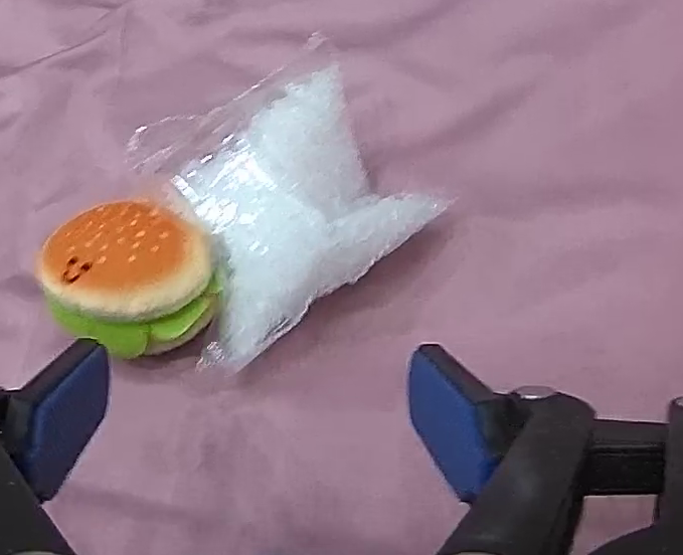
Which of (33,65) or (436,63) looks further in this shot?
(33,65)

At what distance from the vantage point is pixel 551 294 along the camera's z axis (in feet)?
0.642

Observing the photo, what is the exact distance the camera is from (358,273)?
19.8 cm

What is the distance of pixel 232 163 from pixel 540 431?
5.49 inches

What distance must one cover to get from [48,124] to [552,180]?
0.217 meters

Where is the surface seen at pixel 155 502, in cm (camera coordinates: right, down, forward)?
(-5.1, 6.5, 20.3)

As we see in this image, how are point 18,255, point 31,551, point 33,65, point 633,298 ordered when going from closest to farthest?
point 31,551, point 633,298, point 18,255, point 33,65

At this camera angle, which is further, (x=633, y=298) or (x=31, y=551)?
(x=633, y=298)

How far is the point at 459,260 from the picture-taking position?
0.689 feet

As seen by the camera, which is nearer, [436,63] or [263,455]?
[263,455]

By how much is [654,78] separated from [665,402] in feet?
0.354

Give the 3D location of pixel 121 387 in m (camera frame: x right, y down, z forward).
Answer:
(-0.067, 0.035, 0.225)

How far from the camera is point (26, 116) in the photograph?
315mm

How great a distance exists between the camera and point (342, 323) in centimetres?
21.1

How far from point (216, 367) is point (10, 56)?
231mm

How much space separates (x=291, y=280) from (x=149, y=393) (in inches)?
2.42

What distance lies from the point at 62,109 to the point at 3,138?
3.3cm

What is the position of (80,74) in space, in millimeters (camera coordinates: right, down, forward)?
(-118, -91, 318)

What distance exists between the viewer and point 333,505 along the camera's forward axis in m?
0.186

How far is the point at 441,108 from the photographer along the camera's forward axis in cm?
24.1

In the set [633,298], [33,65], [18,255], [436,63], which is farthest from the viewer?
[33,65]

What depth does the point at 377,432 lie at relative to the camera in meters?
0.192

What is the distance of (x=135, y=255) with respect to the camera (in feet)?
0.700
